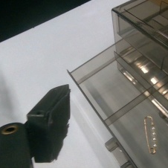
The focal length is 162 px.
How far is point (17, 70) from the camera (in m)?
0.297
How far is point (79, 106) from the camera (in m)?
0.235
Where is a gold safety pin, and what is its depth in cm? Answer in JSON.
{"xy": [150, 134], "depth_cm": 19.8}
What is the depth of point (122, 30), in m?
0.187
